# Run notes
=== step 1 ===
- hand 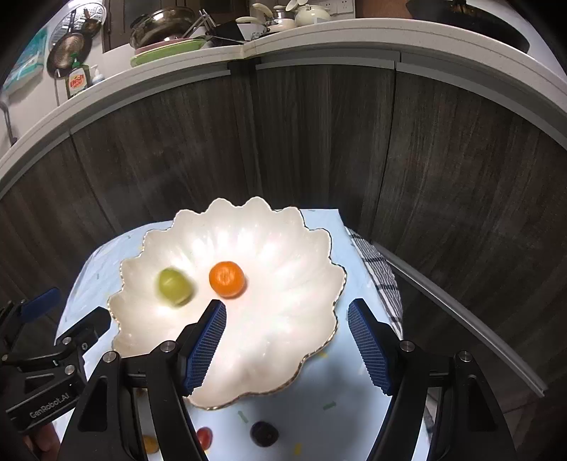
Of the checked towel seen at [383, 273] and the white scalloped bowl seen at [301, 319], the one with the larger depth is the checked towel.
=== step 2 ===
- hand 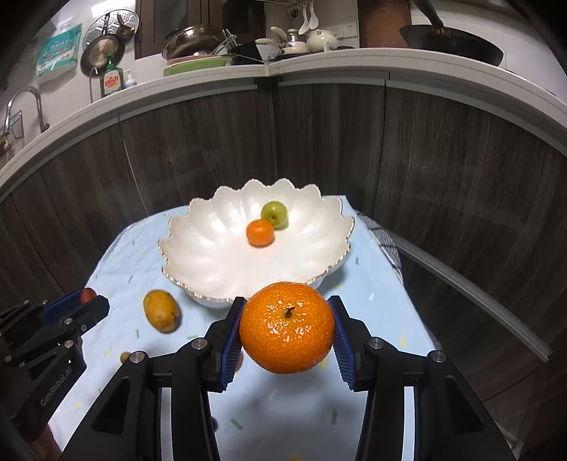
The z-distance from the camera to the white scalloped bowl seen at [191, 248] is 0.333 m.
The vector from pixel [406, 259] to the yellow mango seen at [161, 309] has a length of 0.476 m.
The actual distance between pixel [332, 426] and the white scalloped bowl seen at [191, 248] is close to 0.317 m.
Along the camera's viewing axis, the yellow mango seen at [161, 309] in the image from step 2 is 0.231 m out.
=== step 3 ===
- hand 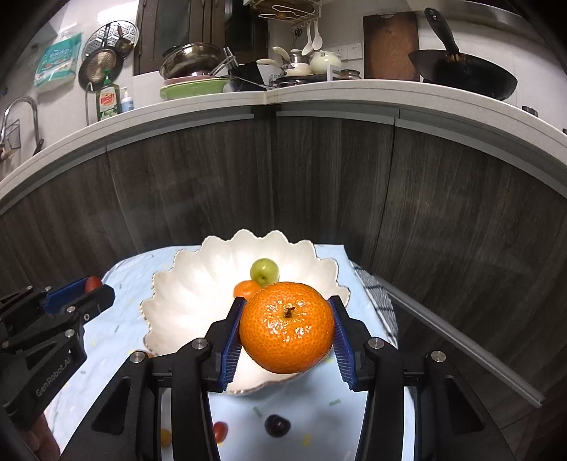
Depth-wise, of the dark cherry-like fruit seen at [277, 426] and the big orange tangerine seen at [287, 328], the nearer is the big orange tangerine.
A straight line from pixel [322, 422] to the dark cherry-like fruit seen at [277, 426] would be 0.053 m long.
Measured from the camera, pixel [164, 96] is 0.592 m away.
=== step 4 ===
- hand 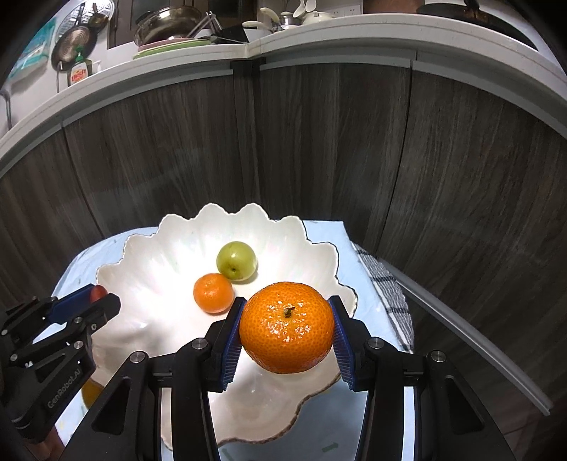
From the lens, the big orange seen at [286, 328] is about 0.082 m away.
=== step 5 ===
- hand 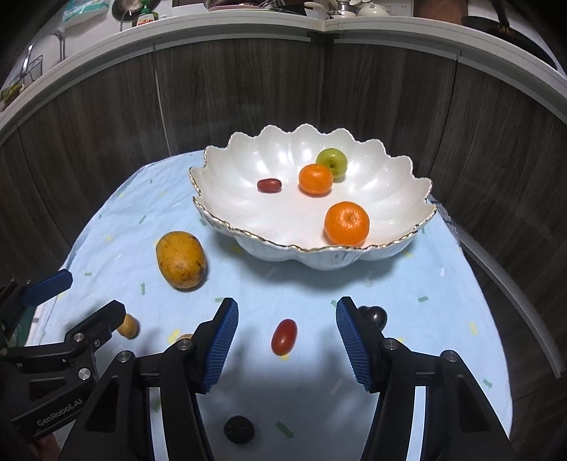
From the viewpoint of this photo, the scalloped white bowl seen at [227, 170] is 0.276 m away.
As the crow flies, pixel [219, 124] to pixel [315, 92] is 0.294 m.
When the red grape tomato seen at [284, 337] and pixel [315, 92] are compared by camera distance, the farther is pixel [315, 92].
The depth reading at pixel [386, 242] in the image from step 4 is 0.332 m.
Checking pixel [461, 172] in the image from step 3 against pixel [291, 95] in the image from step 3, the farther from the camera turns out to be pixel [291, 95] in the image from step 3.
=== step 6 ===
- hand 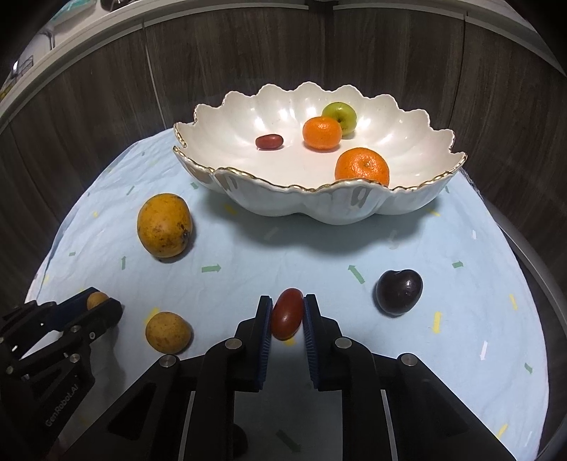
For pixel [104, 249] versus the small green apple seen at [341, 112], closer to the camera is pixel [104, 249].
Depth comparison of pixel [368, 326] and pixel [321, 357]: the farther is pixel [368, 326].
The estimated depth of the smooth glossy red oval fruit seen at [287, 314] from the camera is 0.109 m.
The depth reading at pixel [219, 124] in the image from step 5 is 0.461 m.
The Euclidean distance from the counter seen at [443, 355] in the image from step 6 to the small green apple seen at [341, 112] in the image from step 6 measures 0.270 m.
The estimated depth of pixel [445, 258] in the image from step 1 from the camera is 0.275 m.
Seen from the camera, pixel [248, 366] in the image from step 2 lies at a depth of 0.207 m.
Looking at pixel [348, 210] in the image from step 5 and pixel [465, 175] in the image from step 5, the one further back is pixel [465, 175] in the image from step 5.
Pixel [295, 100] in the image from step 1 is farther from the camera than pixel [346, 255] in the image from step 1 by 0.057 m.
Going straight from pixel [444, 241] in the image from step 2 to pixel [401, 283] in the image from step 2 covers 0.166 m.
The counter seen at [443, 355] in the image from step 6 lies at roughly 0.095 m from the camera.
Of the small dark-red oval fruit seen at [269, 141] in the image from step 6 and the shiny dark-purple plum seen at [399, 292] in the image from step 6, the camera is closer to the shiny dark-purple plum.
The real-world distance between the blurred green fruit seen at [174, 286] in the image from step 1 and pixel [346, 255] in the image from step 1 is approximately 0.237 m.
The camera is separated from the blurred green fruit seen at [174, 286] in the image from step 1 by 0.244 m.
